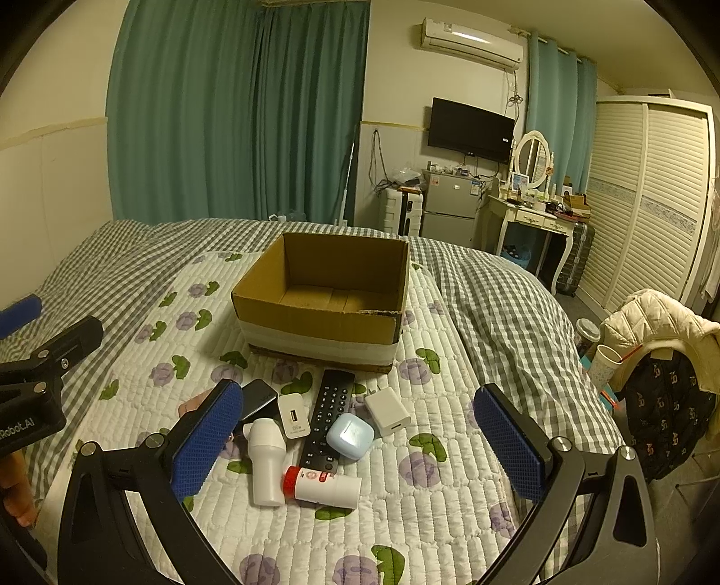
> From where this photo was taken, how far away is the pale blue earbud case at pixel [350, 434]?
27.8 cm
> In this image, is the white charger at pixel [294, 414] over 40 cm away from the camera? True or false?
False
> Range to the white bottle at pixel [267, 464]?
24.1 cm
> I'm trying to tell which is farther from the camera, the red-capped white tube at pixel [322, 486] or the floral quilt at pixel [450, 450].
The floral quilt
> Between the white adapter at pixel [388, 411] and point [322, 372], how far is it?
11.7 cm
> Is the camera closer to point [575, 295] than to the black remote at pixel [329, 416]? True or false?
False
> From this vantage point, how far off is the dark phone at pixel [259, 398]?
30.5 cm
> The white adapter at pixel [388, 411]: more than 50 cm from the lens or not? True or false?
False
